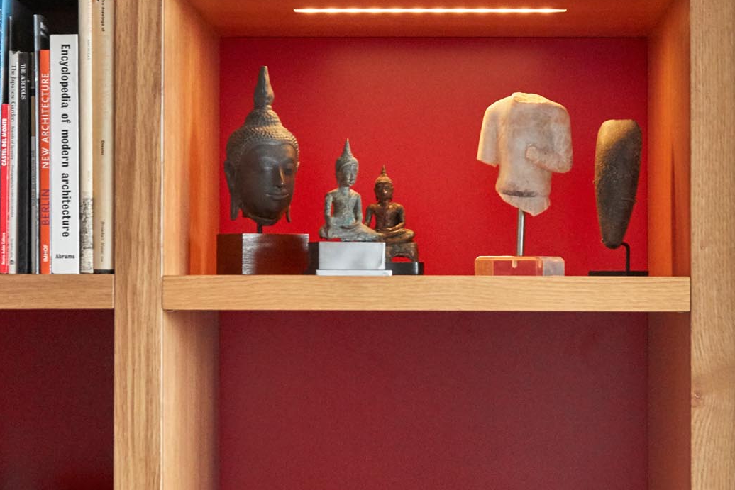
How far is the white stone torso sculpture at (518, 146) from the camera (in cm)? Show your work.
Opposite edges: (525, 92), (525, 213)
Actual size ~ 16.4 cm
Apparent size = 213 - 92 = 121 px
Focal length ~ 1520 px
Depth = focal length * actual size / apparent size = 1520 * 16.4 / 121 = 206.0 cm
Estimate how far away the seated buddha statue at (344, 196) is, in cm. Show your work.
Opposite edges: (348, 140), (379, 240)
Actual size ~ 13.4 cm
Apparent size = sqrt((379 - 348)**2 + (240 - 140)**2) = 105 px
Depth = focal length * actual size / apparent size = 1520 * 13.4 / 105 = 194.0 cm
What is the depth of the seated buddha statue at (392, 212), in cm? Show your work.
Opposite edges: (380, 172), (418, 261)
Actual size ~ 13.1 cm
Apparent size = sqrt((418 - 380)**2 + (261 - 172)**2) = 97 px
Depth = focal length * actual size / apparent size = 1520 * 13.1 / 97 = 205.3 cm
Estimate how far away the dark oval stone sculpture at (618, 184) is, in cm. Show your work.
Opposite edges: (621, 119), (609, 248)
Actual size ~ 17.6 cm
Apparent size = sqrt((621 - 609)**2 + (248 - 119)**2) = 130 px
Depth = focal length * actual size / apparent size = 1520 * 17.6 / 130 = 205.8 cm
